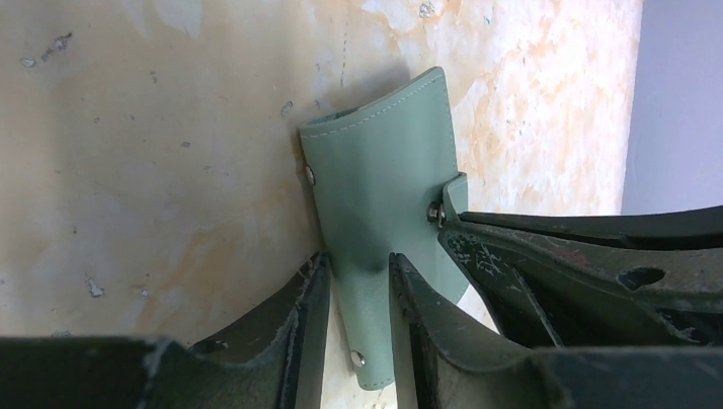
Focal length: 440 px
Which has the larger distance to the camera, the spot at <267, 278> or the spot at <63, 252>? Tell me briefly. Probably the spot at <267, 278>.
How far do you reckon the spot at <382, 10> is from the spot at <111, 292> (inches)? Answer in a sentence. The distance is about 5.1 inches.
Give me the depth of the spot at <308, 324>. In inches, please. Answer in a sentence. I'd estimate 3.6 inches.
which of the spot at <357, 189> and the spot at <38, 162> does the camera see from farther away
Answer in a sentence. The spot at <357, 189> is further away.
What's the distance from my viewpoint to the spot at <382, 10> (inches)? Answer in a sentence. Its depth is about 6.4 inches.
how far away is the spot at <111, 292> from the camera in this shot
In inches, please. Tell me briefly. 4.0 inches, roughly.
